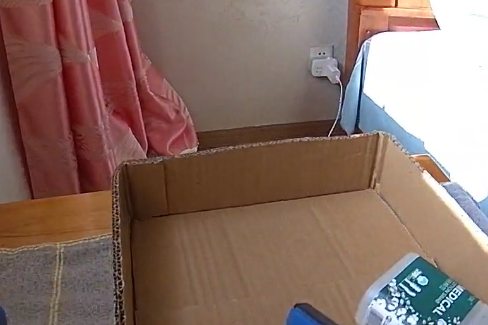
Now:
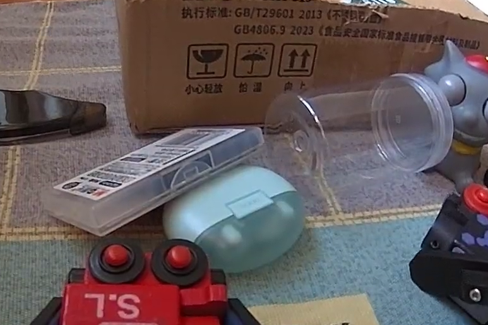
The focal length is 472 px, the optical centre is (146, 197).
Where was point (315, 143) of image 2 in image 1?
out of view
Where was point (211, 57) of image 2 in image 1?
out of view
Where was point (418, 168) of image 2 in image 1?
out of view
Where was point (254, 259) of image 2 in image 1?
out of view
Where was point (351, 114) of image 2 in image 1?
out of view
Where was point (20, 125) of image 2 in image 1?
out of view
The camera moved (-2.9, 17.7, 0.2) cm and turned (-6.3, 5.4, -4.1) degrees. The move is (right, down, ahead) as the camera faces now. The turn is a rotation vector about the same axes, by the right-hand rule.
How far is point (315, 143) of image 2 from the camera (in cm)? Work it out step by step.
In image 1: out of view, so can't triangulate
Depth ≈ 19.4 cm
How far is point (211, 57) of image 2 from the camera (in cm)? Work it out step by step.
In image 1: out of view, so can't triangulate
Depth ≈ 22.4 cm
